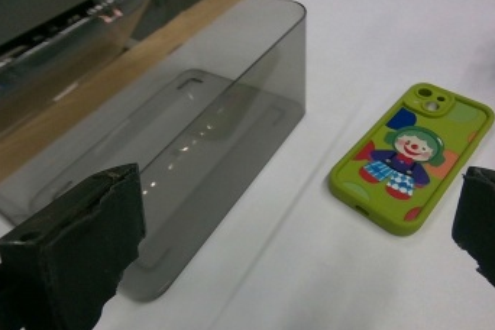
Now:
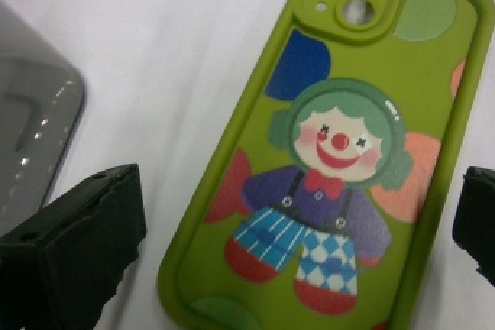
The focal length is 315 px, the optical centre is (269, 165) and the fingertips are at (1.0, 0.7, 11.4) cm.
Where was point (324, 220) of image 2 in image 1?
[402, 169]
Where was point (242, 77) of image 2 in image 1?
[375, 118]
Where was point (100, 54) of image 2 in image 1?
[312, 101]
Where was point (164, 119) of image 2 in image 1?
[337, 128]
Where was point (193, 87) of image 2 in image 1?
[352, 119]
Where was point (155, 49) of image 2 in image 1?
[337, 104]
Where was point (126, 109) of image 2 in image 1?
[321, 121]
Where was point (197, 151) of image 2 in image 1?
[349, 142]
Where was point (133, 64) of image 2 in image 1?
[326, 107]
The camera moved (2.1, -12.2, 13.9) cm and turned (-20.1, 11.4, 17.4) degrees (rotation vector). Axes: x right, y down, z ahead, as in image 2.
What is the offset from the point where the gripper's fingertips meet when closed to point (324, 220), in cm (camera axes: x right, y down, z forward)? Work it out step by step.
Same point in image 1: (402, 169)
Lens distortion: small
Without the rotation = (402, 169) rotated by (20.1, -11.4, -17.4) degrees = (319, 26)
Disparity in y = 26 - 220 = -194 px
Pixels from centre = 26 - 165 = -139 px
Depth = (focal length * move down - pixels from centre * move ahead) / disparity = (315 * (-12.2) - (-139) * 13.9) / (-194) = (-3843 - (-1932.1)) / (-194) = -1910.9 / (-194) = 9.8 cm
Right of the camera = (x - centre x) * depth / focal length = (324 - 269) * 9.8 / 315 = 1.7 cm
Down from the camera = (y - centre y) * depth / focal length = (220 - 165) * 9.8 / 315 = 1.7 cm
Offset = (right, down, depth) - fingertips = (1.7, 1.7, 9.8) - (1.0, 0.7, 11.4) = (0.7, 1.0, -1.6) cm
Is that point where the fingertips would close? yes
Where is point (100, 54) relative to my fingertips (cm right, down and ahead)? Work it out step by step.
Same point in image 1: (312, 101)
Lens distortion: small
Without the rotation = (312, 101) rotated by (20.1, -11.4, -17.4) degrees = (208, -29)
Disparity in x = 208 - 100 = 108 px
Pixels from centre = 208 - 269 = -61 px
Depth = (focal length * move right - pixels from centre * move ahead) / disparity = (315 * 2.1 - (-61) * 13.9) / 108 = (661.5 - (-847.9)) / 108 = 1509.4 / 108 = 14.0 cm
Right of the camera = (x - centre x) * depth / focal length = (100 - 269) * 14.0 / 315 = -7.5 cm
Down from the camera = (y - centre y) * depth / focal length = (54 - 165) * 14.0 / 315 = -4.9 cm
Offset = (right, down, depth) - fingertips = (-7.5, -4.9, 14.0) - (1.0, 0.7, 11.4) = (-8.5, -5.6, 2.6) cm
Is that point where the fingertips would close? no
